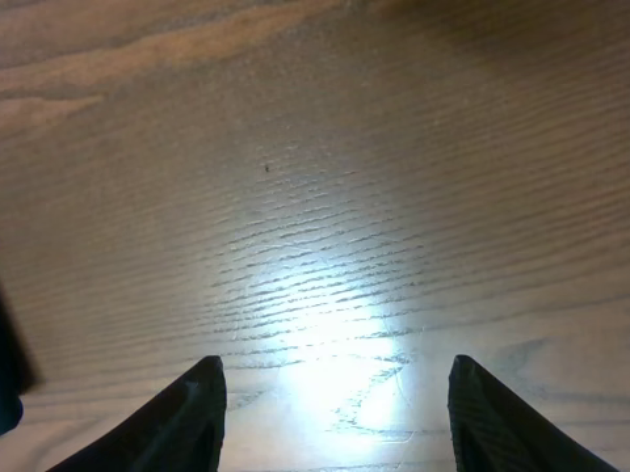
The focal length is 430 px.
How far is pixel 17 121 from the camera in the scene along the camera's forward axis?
229mm

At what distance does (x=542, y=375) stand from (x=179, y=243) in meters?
0.21

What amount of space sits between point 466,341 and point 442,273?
0.138 ft

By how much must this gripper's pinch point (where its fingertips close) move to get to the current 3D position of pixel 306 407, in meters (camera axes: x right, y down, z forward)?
(-0.009, 0.068, 0.159)

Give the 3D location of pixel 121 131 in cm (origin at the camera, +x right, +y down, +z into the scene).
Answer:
(-9.8, -5.3, 22.1)

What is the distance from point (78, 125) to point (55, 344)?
0.14 metres

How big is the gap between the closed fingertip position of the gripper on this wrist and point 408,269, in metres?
0.13

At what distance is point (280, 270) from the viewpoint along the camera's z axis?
231 mm

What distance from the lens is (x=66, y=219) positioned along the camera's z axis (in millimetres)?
241

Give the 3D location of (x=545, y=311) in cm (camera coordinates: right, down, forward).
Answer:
(12.0, 3.9, 21.5)

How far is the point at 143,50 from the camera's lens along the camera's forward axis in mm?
208

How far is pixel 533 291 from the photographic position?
0.698 feet

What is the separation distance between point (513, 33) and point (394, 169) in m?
0.08

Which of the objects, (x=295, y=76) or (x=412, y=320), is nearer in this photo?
(x=295, y=76)

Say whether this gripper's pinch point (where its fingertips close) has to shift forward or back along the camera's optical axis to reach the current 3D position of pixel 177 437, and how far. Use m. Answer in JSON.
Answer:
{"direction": "back", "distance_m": 0.027}

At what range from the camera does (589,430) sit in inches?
9.09

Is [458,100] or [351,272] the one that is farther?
[351,272]

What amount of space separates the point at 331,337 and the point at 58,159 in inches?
6.90

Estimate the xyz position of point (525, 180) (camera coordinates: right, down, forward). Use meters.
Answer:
(0.101, -0.027, 0.198)

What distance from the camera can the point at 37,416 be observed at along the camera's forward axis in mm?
288

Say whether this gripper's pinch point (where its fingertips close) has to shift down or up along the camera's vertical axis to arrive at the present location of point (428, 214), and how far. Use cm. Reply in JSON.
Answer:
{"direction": "up", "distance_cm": 4.5}

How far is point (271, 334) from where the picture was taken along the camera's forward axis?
0.24 meters

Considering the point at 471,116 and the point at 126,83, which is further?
the point at 126,83

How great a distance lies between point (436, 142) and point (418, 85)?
2.7cm

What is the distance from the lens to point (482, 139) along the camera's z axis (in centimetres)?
19.5
